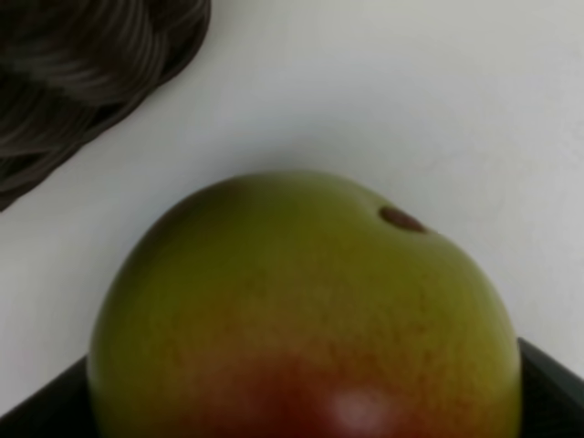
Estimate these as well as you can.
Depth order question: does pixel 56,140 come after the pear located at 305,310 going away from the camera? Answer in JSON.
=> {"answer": true}
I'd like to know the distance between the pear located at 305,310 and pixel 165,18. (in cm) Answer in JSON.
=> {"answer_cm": 5.0}
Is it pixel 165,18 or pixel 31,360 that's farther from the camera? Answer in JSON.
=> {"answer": "pixel 31,360"}
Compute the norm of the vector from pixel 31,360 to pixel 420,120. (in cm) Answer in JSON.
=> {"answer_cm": 10.8}
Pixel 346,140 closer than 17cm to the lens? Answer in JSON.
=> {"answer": true}
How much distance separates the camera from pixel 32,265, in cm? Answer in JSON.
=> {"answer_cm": 13.3}
